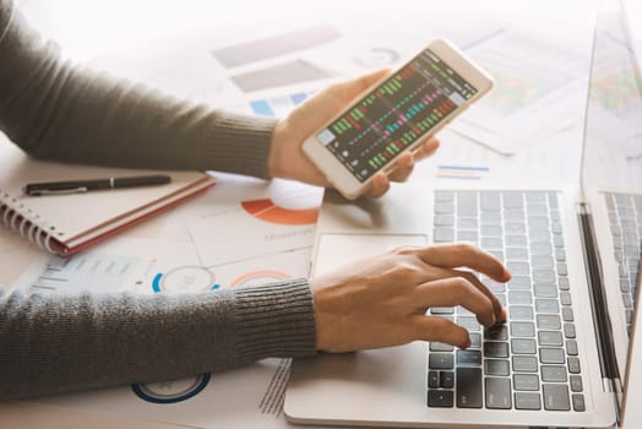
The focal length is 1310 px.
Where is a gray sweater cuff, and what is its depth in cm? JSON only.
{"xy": [275, 321], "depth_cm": 124.6}
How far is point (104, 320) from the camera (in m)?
1.24
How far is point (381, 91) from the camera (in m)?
1.49
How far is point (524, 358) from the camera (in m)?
1.24
